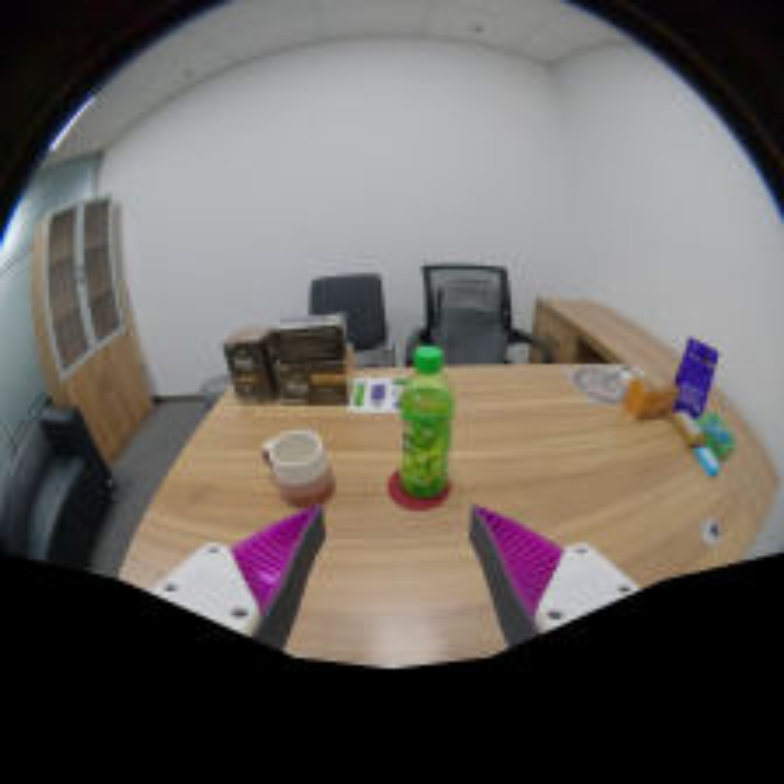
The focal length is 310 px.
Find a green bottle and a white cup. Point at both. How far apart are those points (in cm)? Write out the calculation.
Green bottle: pixel (428, 397), depth ≈ 33.0 cm
White cup: pixel (299, 467), depth ≈ 35.5 cm
Offset across the image ≈ 17.7 cm
Depth offset = 35.5 - 33.0 = 2.5 cm
Straight-line distance = √(offset across the image² + depth offset²) = √(17.7² + 2.5²) = 17.9 cm
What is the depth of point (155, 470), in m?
1.406
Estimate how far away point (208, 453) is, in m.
0.484
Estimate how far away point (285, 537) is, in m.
0.110
